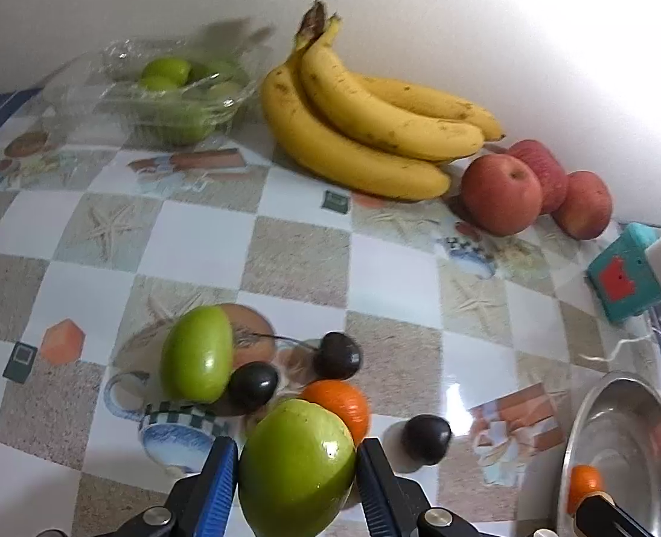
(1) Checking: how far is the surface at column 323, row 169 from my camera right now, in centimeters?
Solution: That's 28.4 centimeters.
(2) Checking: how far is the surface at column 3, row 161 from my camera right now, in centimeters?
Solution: That's 24.3 centimeters.
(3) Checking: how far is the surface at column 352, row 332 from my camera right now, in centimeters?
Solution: That's 22.2 centimeters.
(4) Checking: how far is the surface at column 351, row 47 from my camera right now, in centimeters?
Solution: That's 33.0 centimeters.
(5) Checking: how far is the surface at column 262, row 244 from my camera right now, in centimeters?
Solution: That's 24.2 centimeters.
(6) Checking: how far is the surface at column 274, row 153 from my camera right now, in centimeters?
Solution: That's 30.5 centimeters.
